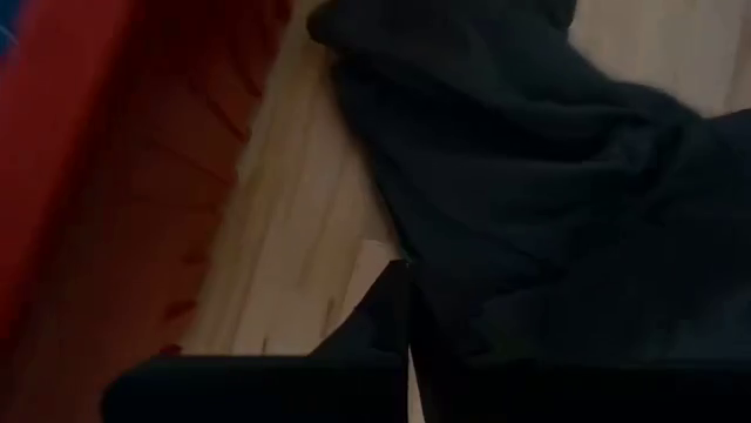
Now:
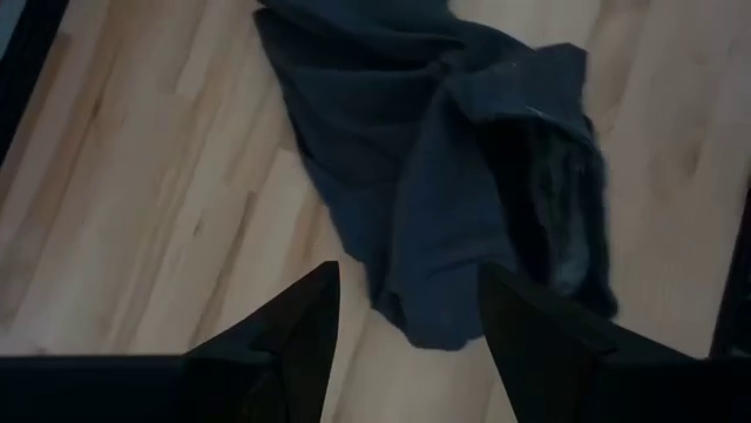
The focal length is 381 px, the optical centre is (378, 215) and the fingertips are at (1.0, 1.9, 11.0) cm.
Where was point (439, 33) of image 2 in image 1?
[610, 104]
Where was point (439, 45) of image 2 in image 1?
[612, 119]
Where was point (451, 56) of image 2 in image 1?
[638, 135]
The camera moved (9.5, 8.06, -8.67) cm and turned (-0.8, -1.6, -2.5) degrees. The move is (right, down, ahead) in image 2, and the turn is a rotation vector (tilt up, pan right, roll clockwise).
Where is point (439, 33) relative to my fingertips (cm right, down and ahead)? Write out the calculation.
Same point in image 1: (610, 104)
Lens distortion: small
Corrected for the turn = (610, 104) rotated by (0.8, 1.6, 2.5) degrees = (631, 107)
Parallax in x = 631 - 439 = 192 px
Pixels from centre = 631 - 378 = 253 px
Depth = (focal length × move right - pixels from centre × move ahead) / parallax = (381 × 9.5 - 253 × (-8.67)) / 192 = (3619.5 - (-2193.51)) / 192 = 5813.01 / 192 = 30.3 cm
Right of the camera = (x - centre x) × depth / focal length = (439 - 378) × 30.3 / 381 = 4.9 cm
Down from the camera = (y - centre y) × depth / focal length = (33 - 215) × 30.3 / 381 = -14.5 cm
From the fingertips = (right, down, depth) - fingertips = (4.9, -14.5, 30.3) - (1.0, 1.9, 11.0) = (3.9, -16.4, 19.3) cm
Is that point where the fingertips would close? no
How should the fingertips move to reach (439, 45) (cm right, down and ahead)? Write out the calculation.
Same point in image 1: (612, 119)
Lens distortion: small
Corrected for the turn = (612, 119) rotated by (0.8, 1.6, 2.5) degrees = (632, 122)
Parallax in x = 632 - 439 = 193 px
Pixels from centre = 632 - 378 = 254 px
Depth = (focal length × move right - pixels from centre × move ahead) / parallax = (381 × 9.5 - 254 × (-8.67)) / 193 = (3619.5 - (-2202.18)) / 193 = 5821.68 / 193 = 30.2 cm
Right of the camera = (x - centre x) × depth / focal length = (439 - 378) × 30.2 / 381 = 4.8 cm
Down from the camera = (y - centre y) × depth / focal length = (45 - 215) × 30.2 / 381 = -13.5 cm
From the fingertips = (right, down, depth) - fingertips = (4.8, -13.5, 30.2) - (1.0, 1.9, 11.0) = (3.8, -15.4, 19.2) cm
Is that point where the fingertips would close? no
